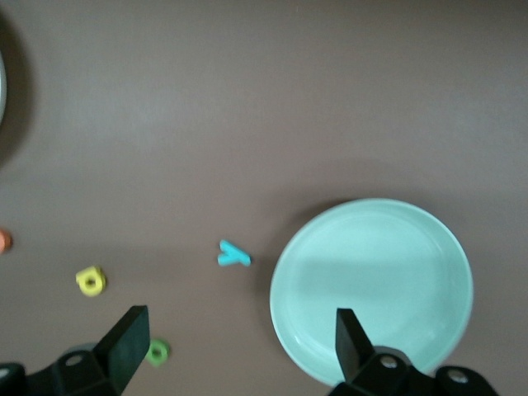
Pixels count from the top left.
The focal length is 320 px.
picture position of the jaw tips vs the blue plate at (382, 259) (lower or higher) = lower
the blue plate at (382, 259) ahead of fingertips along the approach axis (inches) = 6.2
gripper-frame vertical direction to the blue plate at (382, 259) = down
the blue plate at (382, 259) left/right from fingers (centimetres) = right by 13.1
